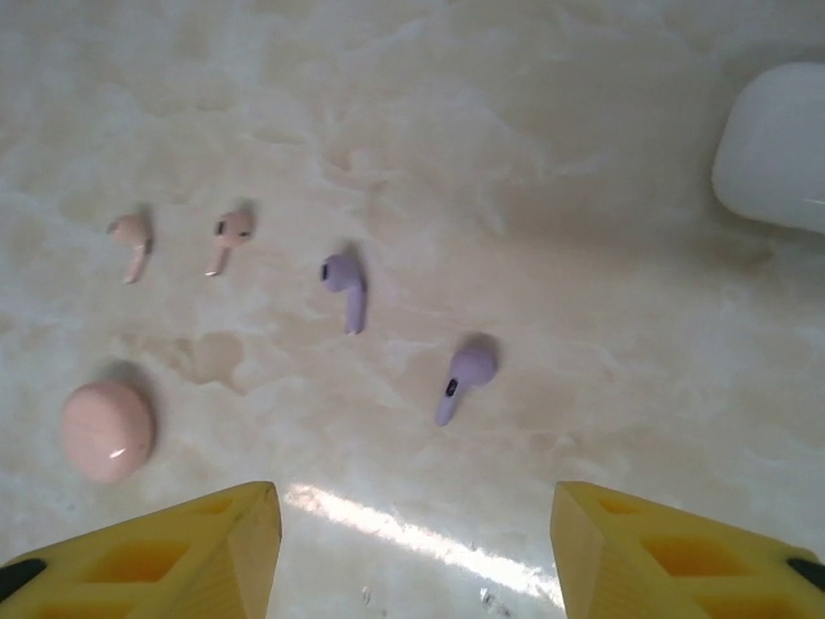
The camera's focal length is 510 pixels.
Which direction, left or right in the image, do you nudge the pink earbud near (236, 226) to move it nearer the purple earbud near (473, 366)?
Right
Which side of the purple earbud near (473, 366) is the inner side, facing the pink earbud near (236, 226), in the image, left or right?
Left
